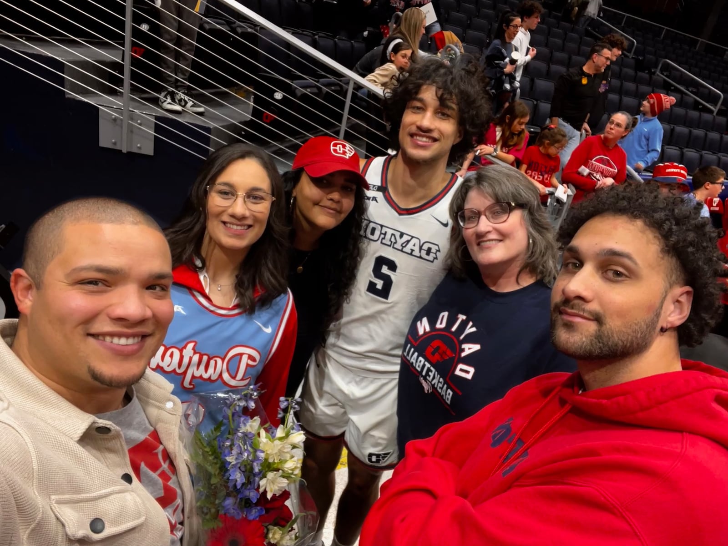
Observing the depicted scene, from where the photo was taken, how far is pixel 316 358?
240 centimetres

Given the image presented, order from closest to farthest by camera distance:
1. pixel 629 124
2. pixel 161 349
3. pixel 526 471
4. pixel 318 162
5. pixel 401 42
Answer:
pixel 526 471
pixel 161 349
pixel 318 162
pixel 401 42
pixel 629 124

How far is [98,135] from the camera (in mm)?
3275

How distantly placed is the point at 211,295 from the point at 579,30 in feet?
41.4

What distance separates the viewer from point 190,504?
1307 millimetres

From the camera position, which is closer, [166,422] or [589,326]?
[589,326]

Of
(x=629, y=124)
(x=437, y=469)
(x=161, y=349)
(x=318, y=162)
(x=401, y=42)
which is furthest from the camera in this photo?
(x=629, y=124)

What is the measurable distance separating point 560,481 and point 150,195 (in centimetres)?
313

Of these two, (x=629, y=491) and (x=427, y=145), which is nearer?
(x=629, y=491)

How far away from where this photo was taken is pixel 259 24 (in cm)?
323

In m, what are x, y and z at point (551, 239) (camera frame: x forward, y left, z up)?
(1.81, -0.61, 0.11)

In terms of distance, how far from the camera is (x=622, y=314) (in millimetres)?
1062

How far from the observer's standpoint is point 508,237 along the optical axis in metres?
1.75

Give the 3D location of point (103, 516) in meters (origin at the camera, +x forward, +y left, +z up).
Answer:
(0.99, 0.47, -0.43)

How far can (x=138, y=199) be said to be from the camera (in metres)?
3.46

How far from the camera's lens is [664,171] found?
618 centimetres

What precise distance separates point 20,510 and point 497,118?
467 cm

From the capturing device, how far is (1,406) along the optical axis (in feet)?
3.03

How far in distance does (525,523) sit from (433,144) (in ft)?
5.00

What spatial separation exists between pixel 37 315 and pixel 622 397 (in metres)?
1.10

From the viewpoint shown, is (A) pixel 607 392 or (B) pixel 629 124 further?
(B) pixel 629 124

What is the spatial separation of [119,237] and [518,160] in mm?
4444

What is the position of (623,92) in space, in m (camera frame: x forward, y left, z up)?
(10.48, -4.90, 3.41)
